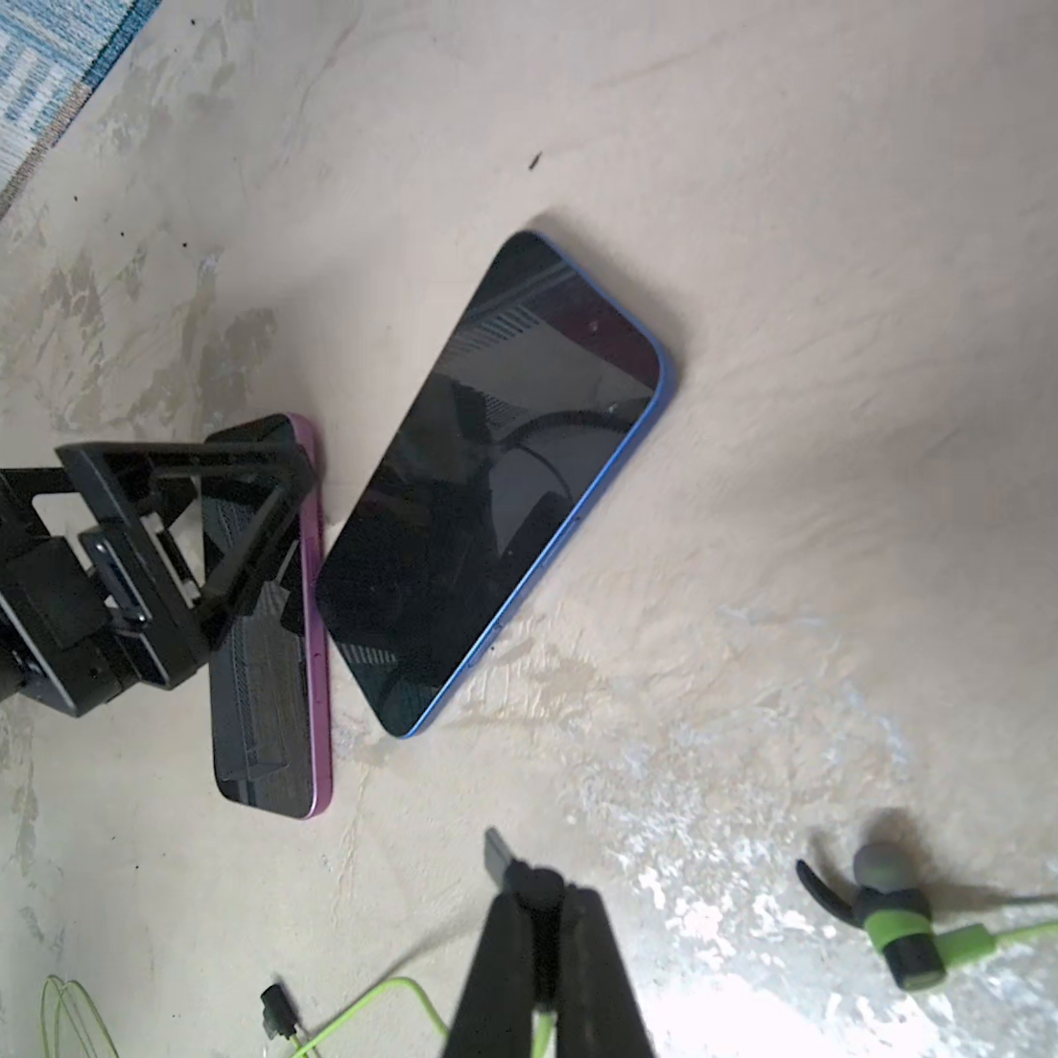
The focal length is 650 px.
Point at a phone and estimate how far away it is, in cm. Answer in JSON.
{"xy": [545, 389], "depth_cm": 19.1}
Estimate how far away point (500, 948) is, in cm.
8.2
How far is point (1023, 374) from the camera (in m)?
0.131
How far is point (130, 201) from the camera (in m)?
0.346
